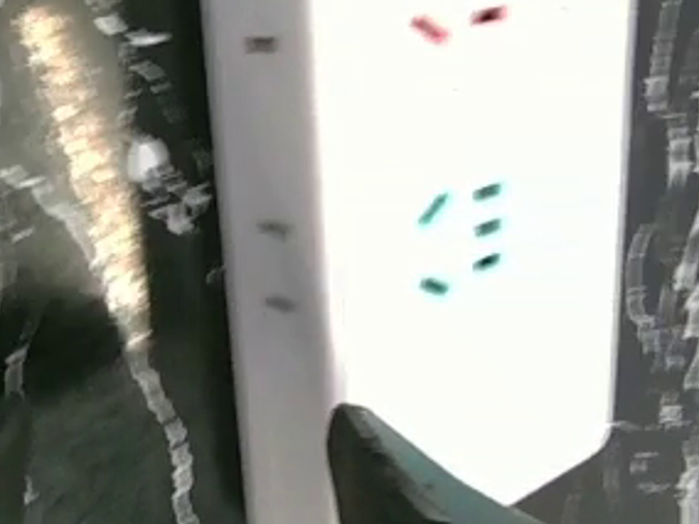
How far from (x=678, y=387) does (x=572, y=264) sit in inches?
5.28

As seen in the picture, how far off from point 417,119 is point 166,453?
73 millimetres

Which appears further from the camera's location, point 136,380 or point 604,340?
point 604,340

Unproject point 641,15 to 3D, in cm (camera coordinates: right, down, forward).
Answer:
(6.9, -5.9, 24.6)

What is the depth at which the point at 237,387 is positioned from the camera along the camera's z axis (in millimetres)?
173

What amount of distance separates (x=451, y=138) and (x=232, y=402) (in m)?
0.06

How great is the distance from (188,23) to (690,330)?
20.3 cm

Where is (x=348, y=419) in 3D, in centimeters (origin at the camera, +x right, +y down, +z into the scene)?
(0.0, 2.1, 13.1)

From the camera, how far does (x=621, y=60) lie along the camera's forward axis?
0.603 feet

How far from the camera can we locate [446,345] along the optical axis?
16.9cm

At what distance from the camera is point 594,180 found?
0.19 meters

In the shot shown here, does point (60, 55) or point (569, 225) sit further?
point (569, 225)

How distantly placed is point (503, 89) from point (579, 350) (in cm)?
6.2

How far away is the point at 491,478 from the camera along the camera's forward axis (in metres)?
0.19

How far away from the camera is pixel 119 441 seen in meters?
0.16

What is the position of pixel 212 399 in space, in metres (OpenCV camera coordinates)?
(-0.025, 0.025, 0.174)

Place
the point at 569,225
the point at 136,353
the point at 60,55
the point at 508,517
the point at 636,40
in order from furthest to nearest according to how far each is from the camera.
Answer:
the point at 636,40, the point at 569,225, the point at 136,353, the point at 60,55, the point at 508,517

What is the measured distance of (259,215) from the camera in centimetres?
15.4

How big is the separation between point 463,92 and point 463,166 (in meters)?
0.01

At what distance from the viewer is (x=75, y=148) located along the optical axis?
5.66 inches

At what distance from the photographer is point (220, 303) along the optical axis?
17.1 centimetres

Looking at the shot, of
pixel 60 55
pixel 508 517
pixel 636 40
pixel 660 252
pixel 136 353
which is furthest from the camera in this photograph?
pixel 660 252

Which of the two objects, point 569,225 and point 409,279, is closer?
point 409,279
